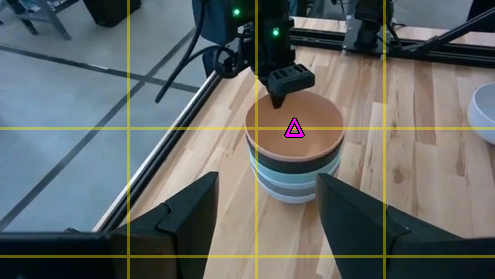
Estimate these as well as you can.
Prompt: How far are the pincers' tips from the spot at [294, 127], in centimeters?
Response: about 29.5 cm

